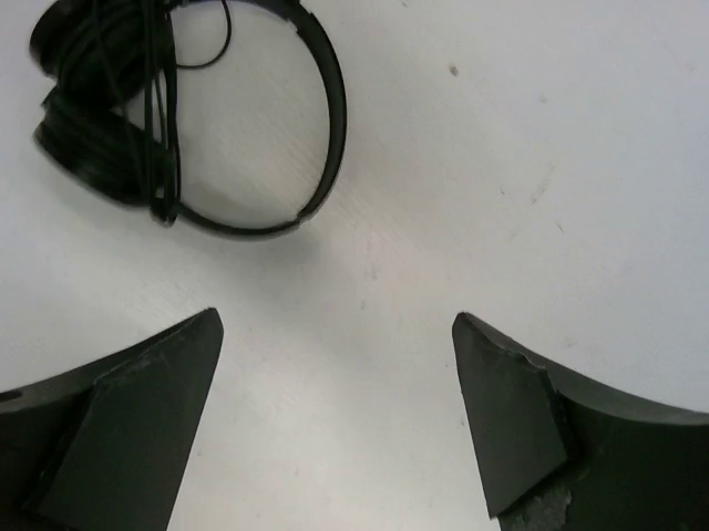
Distance from camera to the headphones at pixel (104, 133): does it exceed 0.099 m? Write 1 for yes and 0 for no. -> 1
Say how far pixel (615, 16) is from the headphones at pixel (104, 133). (Unit: meters) -> The vector from pixel (615, 16) to the headphones at pixel (104, 133) has a length of 0.364 m.
Say the depth of pixel (646, 299). (Unit: meters) -> From the lens, pixel (646, 299) is about 0.367 m away.
If I'm looking through this camera, how far away is pixel (588, 75)? (Unit: meters) -> From where the picture was taken, pixel (588, 75) is about 0.326 m away.
Is distance camera to pixel (296, 201) smaller than 0.23 m? Write 1 for yes and 0 for no. -> 0
Say how far pixel (646, 299) is from pixel (588, 75). (Unit: meters) -> The real-world distance between pixel (646, 299) and pixel (588, 75) is approximately 0.191 m.
Checking: how far is pixel (255, 331) from my camera right now? (Unit: meters) -> Pixel (255, 331) has a depth from the camera of 0.312 m.
Report the depth value at pixel (188, 73). (Unit: meters) -> The estimated depth of pixel (188, 73) from the camera is 0.278 m.
